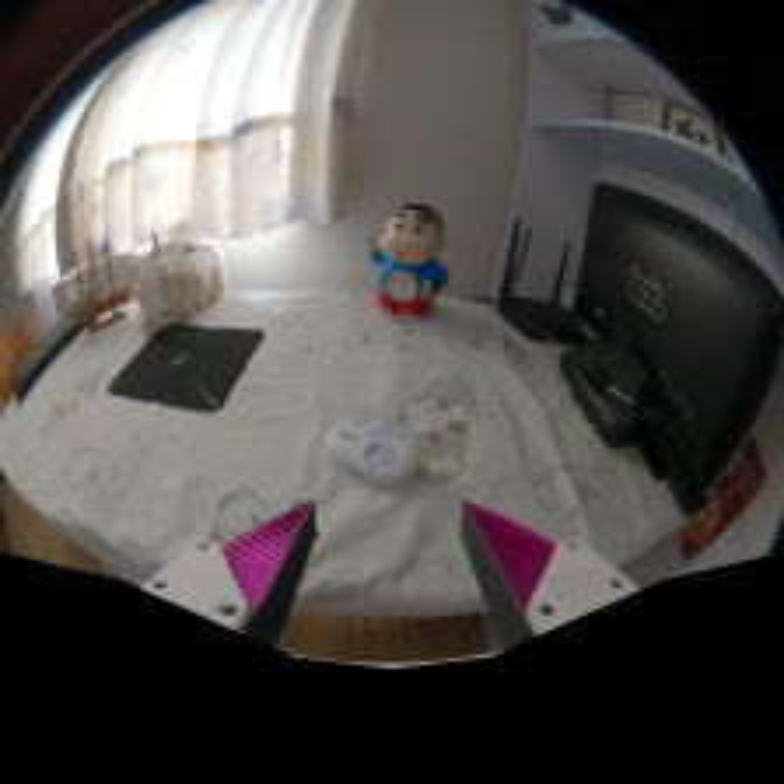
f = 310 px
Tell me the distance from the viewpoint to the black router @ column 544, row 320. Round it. 24 inches
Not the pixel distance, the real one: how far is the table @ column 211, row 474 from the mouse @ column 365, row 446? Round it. 7 inches
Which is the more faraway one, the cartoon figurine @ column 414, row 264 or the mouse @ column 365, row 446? the cartoon figurine
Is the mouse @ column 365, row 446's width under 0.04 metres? no
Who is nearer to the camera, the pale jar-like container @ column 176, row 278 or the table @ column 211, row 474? the table
